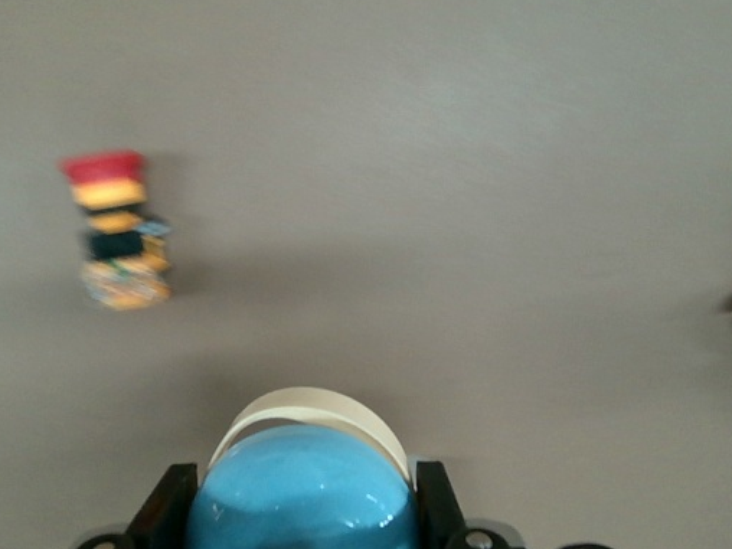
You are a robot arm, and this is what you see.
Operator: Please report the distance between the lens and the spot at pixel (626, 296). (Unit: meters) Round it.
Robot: 0.31
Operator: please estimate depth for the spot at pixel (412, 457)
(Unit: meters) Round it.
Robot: 0.32
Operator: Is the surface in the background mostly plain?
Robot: Yes, it is mostly plain.
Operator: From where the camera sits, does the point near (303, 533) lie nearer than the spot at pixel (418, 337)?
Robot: Yes
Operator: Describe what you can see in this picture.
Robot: A shiny, rounded blue object with a cream-coloured band sits between black gripper parts above a plain grey surface, with a small, blurry multicoloured object off to the left.
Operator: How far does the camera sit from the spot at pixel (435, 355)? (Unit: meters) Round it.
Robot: 0.31
